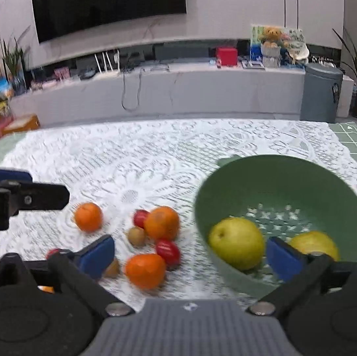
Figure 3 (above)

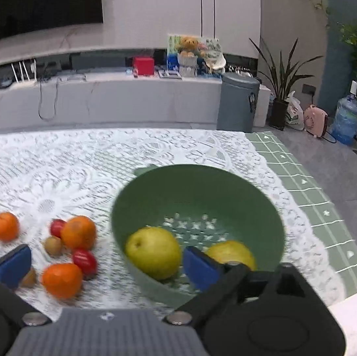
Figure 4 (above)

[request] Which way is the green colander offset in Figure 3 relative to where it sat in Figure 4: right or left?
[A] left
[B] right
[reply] B
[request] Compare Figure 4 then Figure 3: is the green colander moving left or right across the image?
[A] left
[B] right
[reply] B
